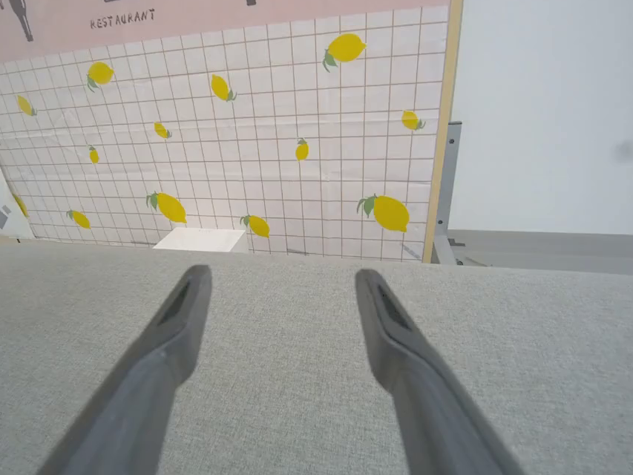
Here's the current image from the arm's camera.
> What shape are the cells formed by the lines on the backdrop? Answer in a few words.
Small squares
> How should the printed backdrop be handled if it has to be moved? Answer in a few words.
Gently, holding it by its frame
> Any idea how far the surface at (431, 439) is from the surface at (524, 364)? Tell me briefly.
About 23.4 centimetres.
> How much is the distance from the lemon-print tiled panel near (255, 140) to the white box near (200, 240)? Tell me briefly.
Close to 29.9 centimetres.
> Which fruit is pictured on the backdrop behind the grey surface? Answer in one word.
Lemon
